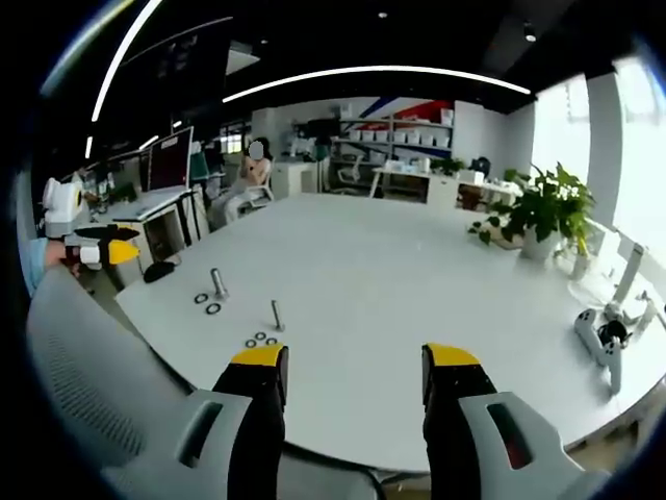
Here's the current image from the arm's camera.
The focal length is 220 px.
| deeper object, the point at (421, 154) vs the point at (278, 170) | The point at (421, 154). |
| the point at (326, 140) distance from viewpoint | 4.04 metres. |
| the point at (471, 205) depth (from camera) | 3.35 metres. |
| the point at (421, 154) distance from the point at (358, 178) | 1.71 metres. |
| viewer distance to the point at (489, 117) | 3.84 metres. |
